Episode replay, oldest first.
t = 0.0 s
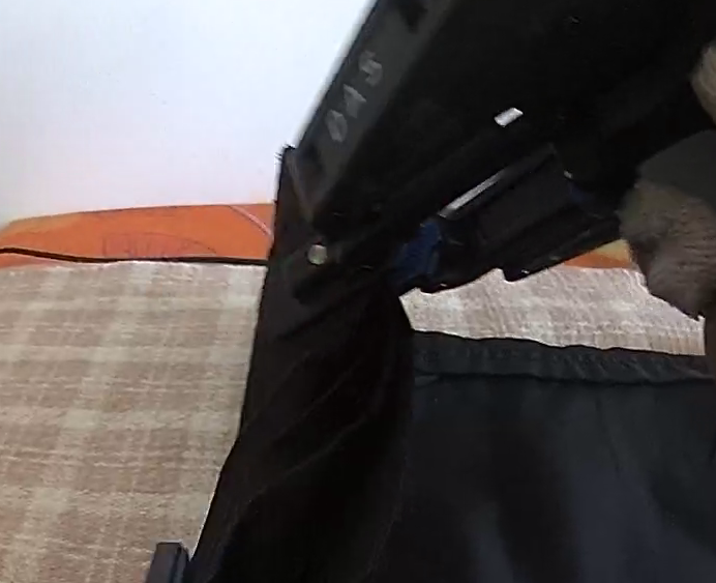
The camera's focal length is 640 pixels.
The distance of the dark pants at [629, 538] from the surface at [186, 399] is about 16.1 cm.
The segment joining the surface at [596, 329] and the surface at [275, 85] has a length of 23.2 cm.
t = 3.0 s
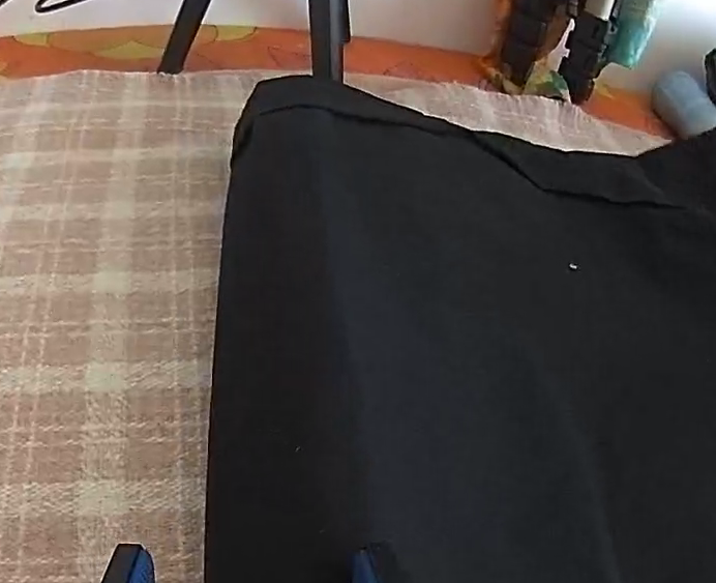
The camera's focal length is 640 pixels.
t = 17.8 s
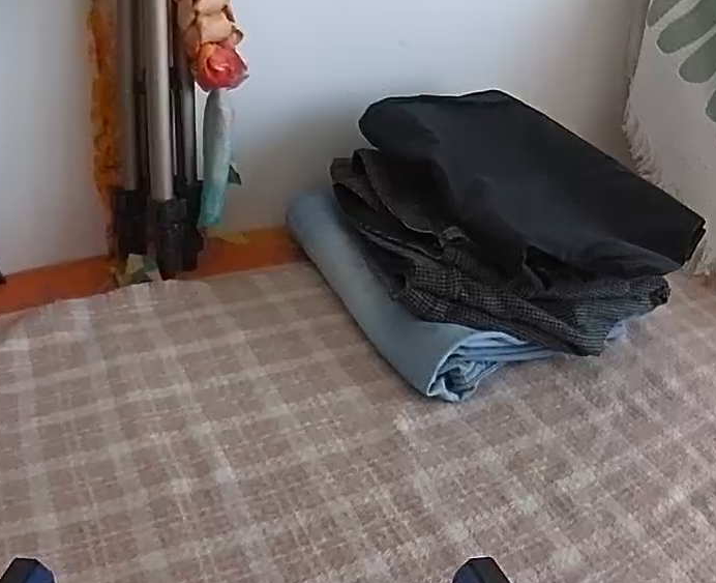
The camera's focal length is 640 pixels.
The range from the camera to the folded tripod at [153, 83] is 41.3 cm.
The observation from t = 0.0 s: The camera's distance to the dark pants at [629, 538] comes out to 17.1 cm.
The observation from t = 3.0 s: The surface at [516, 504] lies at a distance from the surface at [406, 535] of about 3.4 cm.
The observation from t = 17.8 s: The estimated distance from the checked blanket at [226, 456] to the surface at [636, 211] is 32.9 cm.
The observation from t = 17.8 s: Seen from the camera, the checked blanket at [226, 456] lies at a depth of 32.5 cm.
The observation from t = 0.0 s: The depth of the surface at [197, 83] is 37.0 cm.
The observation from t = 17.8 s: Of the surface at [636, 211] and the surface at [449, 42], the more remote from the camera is the surface at [449, 42].
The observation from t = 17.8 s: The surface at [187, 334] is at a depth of 42.1 cm.
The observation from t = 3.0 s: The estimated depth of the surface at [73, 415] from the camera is 16.3 cm.
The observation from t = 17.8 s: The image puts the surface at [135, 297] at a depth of 44.3 cm.
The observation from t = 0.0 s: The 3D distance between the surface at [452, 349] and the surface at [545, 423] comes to 5.2 cm.
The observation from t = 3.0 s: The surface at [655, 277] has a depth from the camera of 23.2 cm.
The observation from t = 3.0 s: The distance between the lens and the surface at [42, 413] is 16.1 cm.
